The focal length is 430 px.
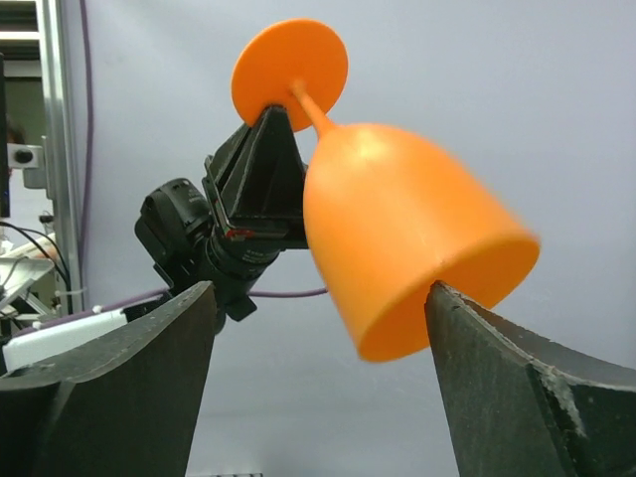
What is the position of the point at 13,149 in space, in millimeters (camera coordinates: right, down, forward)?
(-464, -136, 658)

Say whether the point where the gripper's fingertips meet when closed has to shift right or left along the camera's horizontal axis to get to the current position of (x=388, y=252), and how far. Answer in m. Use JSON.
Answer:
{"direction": "right", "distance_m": 0.025}

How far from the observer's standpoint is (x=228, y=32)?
70.1 centimetres

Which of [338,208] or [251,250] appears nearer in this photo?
[338,208]

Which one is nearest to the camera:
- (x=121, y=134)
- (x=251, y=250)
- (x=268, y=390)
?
(x=251, y=250)

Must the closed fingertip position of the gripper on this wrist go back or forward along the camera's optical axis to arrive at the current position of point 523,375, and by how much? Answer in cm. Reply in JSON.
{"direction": "back", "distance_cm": 7.4}

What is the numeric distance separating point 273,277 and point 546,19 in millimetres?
636

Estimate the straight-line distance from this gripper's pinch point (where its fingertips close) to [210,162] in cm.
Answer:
20.9

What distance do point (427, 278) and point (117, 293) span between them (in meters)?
0.699

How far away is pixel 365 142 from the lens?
0.191 metres

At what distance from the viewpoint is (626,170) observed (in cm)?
74.0

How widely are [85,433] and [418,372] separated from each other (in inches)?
29.86

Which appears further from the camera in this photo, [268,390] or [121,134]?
[268,390]

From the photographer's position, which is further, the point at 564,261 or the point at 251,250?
the point at 564,261

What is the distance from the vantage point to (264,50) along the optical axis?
0.233 m

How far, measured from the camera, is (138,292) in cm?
73.3

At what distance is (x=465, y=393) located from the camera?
0.107m

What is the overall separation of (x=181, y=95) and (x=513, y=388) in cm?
72.8

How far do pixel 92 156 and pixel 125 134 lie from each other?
0.065m

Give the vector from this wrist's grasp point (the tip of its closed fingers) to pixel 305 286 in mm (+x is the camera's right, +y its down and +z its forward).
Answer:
(-22, 66, 593)

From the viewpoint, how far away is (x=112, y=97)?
0.704 metres

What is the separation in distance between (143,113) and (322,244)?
629mm

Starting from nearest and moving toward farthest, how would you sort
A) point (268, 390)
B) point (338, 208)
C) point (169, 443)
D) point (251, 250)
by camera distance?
point (169, 443) < point (338, 208) < point (251, 250) < point (268, 390)

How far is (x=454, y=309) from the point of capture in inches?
4.55

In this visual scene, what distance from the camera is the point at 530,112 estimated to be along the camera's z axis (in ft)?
2.386

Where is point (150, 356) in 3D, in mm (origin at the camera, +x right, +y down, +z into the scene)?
(-36, 25, 93)

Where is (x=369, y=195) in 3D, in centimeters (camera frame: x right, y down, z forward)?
(2.1, -1.7, 17.3)
